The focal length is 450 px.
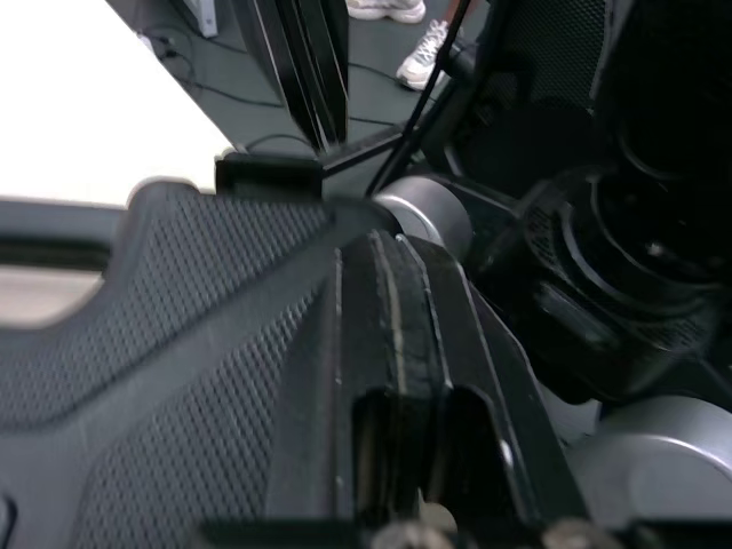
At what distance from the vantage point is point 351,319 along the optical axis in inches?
2.45

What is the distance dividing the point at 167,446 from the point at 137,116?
5.62 inches

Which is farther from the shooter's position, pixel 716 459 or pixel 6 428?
pixel 716 459

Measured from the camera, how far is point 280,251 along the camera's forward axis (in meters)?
0.10

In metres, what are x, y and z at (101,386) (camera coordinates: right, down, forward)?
(-0.049, 0.021, 0.082)

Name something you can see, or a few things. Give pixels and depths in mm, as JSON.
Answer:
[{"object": "latch", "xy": [270, 178], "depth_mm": 111}]

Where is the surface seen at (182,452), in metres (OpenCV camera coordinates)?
(-0.032, 0.031, 0.077)

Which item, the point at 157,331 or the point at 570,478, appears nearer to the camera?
the point at 570,478

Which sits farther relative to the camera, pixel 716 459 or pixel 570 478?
pixel 716 459

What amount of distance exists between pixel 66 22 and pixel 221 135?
0.353 ft

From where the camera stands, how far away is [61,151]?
0.521 ft

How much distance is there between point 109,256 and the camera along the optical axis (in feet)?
0.32

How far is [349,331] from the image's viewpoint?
61 millimetres

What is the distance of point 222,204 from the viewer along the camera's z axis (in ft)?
0.35

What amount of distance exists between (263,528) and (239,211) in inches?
2.86

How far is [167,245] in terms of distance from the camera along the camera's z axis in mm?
98

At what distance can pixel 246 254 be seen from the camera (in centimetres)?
9.9
